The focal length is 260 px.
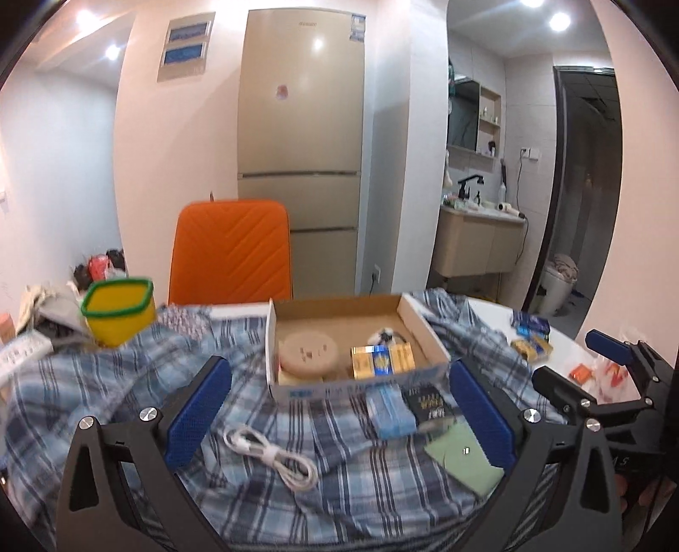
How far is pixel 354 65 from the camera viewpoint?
81.2 cm

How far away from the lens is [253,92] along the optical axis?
0.778 metres

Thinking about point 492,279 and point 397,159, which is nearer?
point 397,159

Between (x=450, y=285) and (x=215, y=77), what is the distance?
2.293 m

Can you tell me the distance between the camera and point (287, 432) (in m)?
0.253

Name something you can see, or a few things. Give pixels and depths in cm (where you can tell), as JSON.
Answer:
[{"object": "blue plaid shirt", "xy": [127, 382], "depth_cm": 18.7}, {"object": "tissue pack", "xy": [388, 410], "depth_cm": 25.8}, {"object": "orange chair", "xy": [231, 251], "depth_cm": 64.9}, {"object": "white cable", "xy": [272, 454]}, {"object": "black pack", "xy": [429, 404], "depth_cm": 27.0}, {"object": "gold-and-blue pack", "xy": [382, 359], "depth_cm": 33.7}]

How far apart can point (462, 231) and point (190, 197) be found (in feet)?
5.285

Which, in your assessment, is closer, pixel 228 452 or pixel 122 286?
pixel 228 452

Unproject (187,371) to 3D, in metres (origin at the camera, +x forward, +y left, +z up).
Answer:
(0.284, 0.195, -0.114)

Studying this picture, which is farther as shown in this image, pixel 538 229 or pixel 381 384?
pixel 538 229

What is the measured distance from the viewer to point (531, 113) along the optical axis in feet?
4.216

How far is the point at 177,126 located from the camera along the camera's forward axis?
110.1 centimetres

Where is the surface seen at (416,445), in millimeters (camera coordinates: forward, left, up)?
(244, -88, -182)

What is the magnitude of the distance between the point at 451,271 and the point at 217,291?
1301 mm

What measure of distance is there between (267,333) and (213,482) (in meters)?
0.214

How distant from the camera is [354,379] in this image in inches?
11.53

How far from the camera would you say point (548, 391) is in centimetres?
11.3

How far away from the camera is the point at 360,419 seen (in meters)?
0.275
